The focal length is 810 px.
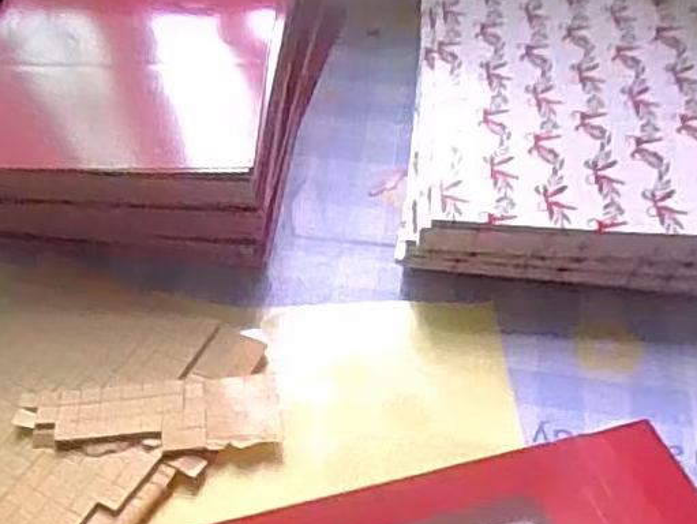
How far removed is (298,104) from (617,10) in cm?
20.9

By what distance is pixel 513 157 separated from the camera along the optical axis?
444mm

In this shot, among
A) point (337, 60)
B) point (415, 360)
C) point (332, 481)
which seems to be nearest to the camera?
point (332, 481)

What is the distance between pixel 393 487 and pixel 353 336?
0.283 ft

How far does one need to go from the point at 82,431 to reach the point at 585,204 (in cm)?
27.1

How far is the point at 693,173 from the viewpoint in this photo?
433 millimetres

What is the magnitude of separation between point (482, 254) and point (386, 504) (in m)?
0.137

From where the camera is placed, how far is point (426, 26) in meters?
0.537

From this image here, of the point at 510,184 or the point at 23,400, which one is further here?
the point at 510,184

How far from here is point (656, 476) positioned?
14.36 inches

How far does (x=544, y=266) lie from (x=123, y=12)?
316 millimetres

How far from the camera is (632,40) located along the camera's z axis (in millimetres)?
519

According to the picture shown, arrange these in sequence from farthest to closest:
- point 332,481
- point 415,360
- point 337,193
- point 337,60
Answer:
point 337,60
point 337,193
point 415,360
point 332,481

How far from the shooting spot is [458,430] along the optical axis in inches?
15.06

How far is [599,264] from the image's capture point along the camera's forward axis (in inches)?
16.52

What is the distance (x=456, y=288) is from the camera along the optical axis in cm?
44.0

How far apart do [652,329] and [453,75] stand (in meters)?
0.185

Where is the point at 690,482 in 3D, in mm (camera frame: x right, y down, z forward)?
(151, 98, 364)

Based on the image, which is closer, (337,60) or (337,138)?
(337,138)

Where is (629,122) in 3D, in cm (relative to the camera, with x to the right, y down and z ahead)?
(15.2, -7.5, 46.5)

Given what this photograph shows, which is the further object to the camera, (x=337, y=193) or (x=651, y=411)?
(x=337, y=193)

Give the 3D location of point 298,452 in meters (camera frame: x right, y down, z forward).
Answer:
(-0.024, 0.089, 0.369)

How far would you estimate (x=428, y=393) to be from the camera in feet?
1.298
